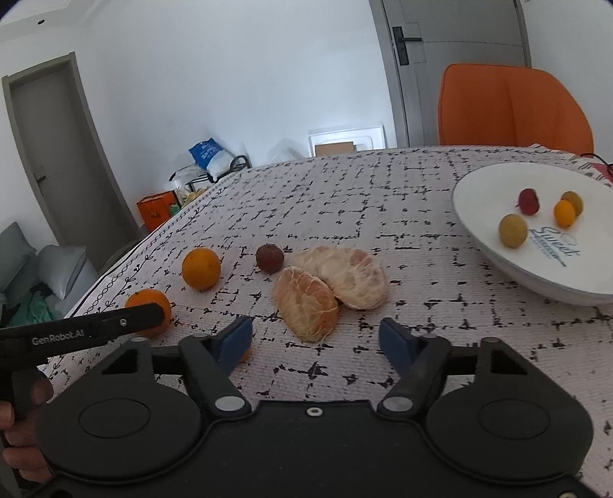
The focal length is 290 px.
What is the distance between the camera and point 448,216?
9.99 inches

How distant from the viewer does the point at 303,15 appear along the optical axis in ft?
4.02

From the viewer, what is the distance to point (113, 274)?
319 mm

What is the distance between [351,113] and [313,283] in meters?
1.59

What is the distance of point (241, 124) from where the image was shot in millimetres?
1751

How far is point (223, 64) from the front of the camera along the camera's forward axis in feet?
4.96

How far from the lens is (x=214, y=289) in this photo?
24.7 centimetres

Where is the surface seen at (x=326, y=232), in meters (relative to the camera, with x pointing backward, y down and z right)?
(-0.276, -0.019, 0.012)

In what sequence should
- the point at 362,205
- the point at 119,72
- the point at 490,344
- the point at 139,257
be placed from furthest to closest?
the point at 119,72, the point at 139,257, the point at 362,205, the point at 490,344

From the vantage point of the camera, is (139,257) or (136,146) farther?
(136,146)

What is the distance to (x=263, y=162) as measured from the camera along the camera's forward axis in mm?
1875

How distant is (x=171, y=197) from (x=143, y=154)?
0.54 m

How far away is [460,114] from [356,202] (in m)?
0.47

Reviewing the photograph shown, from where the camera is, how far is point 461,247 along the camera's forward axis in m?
0.21

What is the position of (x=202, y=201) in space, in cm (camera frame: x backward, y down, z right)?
(-46.5, -8.9, -19.4)

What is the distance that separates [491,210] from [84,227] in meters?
2.72

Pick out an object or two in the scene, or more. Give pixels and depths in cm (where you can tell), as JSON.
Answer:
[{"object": "small orange fruit", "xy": [246, 354]}, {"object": "orange chair", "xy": [509, 111], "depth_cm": 55.4}, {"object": "white plate", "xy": [478, 184], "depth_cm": 23.3}]

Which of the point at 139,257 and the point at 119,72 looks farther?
the point at 119,72
